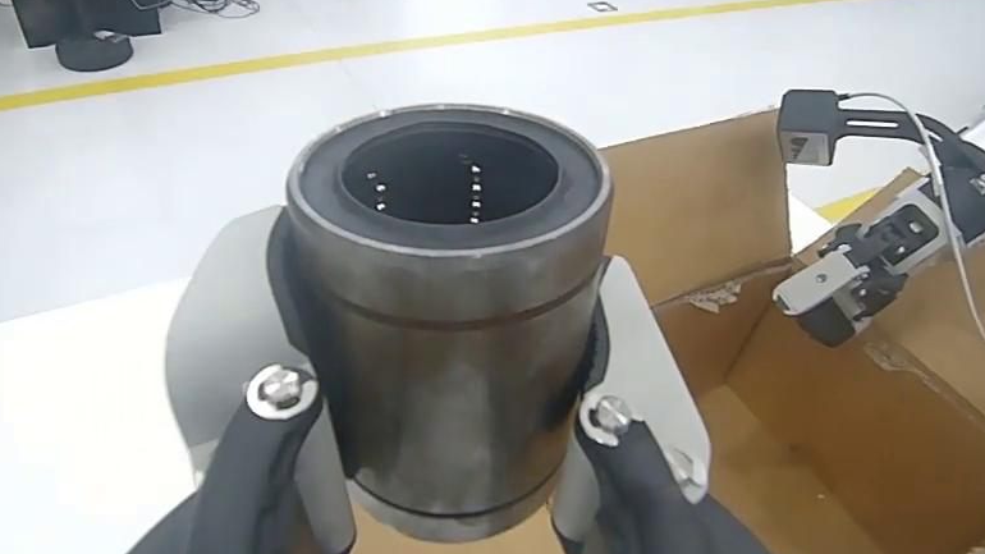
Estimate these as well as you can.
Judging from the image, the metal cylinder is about 8.1 cm long.
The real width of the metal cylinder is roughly 5.1 cm.
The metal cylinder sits 8.2 cm from the camera.
